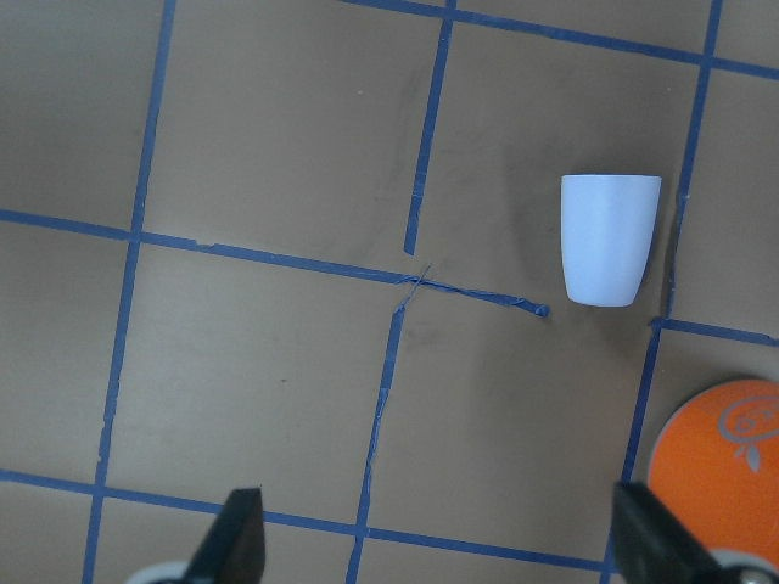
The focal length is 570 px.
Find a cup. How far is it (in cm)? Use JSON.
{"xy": [610, 209], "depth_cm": 44.6}
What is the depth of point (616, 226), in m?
0.448
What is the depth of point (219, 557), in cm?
11.3
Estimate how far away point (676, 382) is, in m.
0.525
